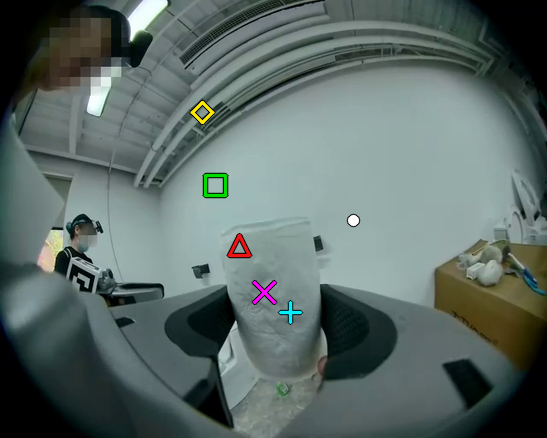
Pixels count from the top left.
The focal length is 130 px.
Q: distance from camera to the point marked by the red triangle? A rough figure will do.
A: I'd estimate 0.08 meters.
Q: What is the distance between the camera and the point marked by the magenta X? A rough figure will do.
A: 0.08 meters, roughly.
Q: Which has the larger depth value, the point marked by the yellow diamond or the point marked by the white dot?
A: Farther: the point marked by the yellow diamond
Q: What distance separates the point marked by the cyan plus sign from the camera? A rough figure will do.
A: About 0.08 meters.
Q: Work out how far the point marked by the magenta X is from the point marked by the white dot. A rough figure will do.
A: Estimated: 0.85 meters.
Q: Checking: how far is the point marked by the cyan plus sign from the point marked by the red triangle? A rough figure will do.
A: It comes to 0.06 meters.
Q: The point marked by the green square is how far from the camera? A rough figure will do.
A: It's 1.27 meters away.
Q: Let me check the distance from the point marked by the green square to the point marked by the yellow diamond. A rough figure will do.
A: Straight line: 0.79 meters.
